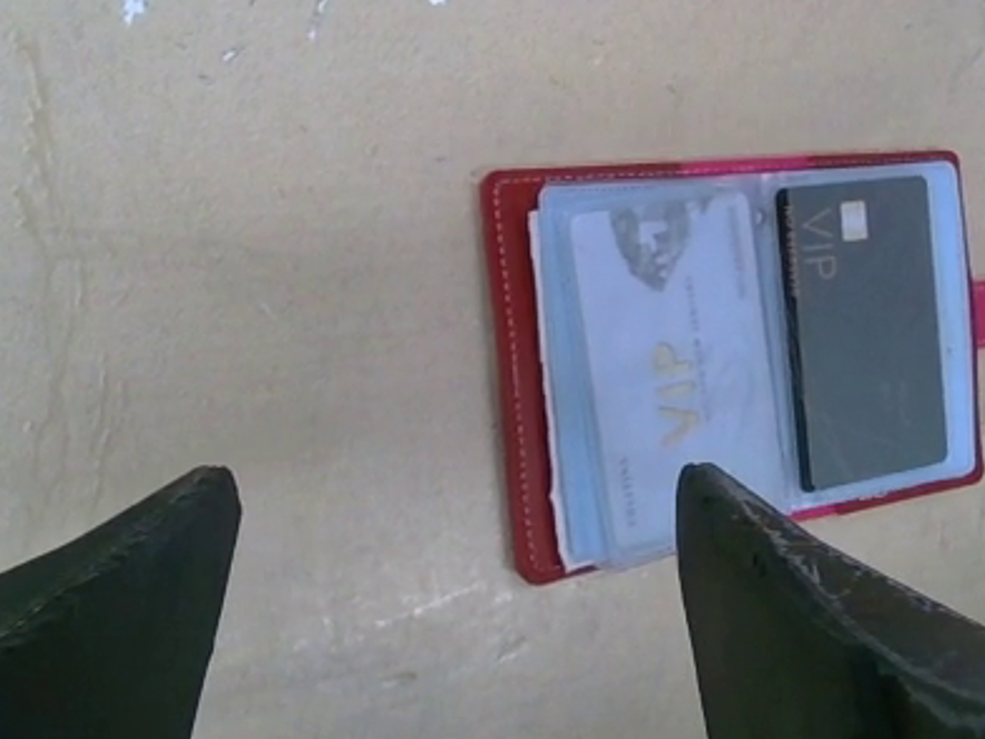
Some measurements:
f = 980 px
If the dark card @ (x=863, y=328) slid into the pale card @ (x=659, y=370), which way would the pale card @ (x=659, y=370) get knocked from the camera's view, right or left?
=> Left
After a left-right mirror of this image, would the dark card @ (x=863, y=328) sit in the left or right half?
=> Left
